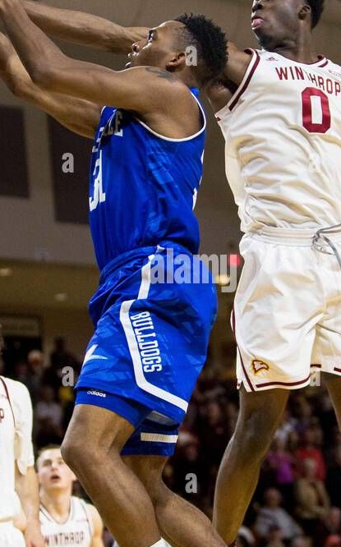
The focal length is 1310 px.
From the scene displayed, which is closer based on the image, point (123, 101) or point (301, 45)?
point (123, 101)

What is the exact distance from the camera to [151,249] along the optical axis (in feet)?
15.3

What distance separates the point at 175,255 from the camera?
465 centimetres

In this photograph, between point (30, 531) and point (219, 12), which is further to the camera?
point (219, 12)

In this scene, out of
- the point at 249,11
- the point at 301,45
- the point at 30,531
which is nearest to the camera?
the point at 301,45

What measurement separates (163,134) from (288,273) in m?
0.82

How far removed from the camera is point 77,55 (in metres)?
17.6

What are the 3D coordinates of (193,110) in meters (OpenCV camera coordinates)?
(0.08, -0.60, 4.81)

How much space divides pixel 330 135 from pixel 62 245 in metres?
13.8

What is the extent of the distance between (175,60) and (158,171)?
470mm

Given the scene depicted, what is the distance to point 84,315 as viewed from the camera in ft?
78.2

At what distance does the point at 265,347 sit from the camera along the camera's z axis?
5094 mm

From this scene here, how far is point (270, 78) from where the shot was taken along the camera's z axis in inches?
208

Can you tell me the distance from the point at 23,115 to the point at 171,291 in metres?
14.7

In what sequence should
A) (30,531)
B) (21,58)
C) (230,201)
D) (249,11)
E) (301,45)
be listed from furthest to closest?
(230,201) > (249,11) > (30,531) > (301,45) > (21,58)

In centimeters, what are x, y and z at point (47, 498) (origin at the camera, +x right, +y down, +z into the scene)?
(-82, 150, 870)

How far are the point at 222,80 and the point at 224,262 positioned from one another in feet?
46.2

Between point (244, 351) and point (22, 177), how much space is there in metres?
13.9

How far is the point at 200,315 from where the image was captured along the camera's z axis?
4.66 m

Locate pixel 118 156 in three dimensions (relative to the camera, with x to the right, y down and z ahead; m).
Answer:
(-0.19, -0.43, 4.77)

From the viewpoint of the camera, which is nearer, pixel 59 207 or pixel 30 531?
pixel 30 531

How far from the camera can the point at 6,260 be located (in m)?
18.8

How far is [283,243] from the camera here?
5.23 meters
